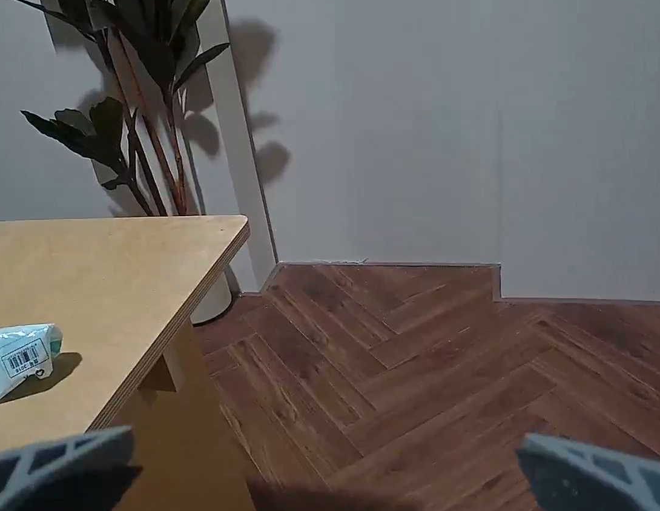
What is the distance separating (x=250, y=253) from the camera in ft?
6.366

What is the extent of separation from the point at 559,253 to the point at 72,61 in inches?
60.97

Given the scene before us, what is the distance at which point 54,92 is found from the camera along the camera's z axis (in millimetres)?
2020

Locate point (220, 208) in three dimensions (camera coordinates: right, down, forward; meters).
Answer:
(-0.350, -0.150, 1.874)

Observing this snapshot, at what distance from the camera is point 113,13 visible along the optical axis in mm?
1463

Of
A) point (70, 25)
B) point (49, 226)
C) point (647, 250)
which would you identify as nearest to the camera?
point (49, 226)

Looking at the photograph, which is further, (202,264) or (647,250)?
(647,250)

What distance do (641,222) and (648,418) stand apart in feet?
1.781

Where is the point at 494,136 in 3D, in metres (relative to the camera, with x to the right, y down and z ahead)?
(0.482, -0.350, 1.721)

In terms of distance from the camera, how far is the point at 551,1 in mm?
1340

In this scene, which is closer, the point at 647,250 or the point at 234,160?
the point at 647,250

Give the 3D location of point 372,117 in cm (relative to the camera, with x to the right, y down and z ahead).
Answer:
(13.0, -42.1, 179.5)

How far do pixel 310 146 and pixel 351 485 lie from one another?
3.529 ft

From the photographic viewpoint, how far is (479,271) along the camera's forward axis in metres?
1.899

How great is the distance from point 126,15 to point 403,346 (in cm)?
115.2

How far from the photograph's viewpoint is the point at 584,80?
140.7 cm

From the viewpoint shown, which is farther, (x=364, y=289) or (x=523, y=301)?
(x=364, y=289)

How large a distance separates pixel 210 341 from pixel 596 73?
128.8 cm

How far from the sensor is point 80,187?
2.214 m

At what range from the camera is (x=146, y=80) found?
165.4 cm

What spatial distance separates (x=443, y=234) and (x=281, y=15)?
844mm

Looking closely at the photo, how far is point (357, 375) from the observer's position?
155.4cm

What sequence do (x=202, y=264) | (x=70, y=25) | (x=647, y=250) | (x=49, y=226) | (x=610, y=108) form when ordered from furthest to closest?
1. (x=70, y=25)
2. (x=647, y=250)
3. (x=610, y=108)
4. (x=49, y=226)
5. (x=202, y=264)
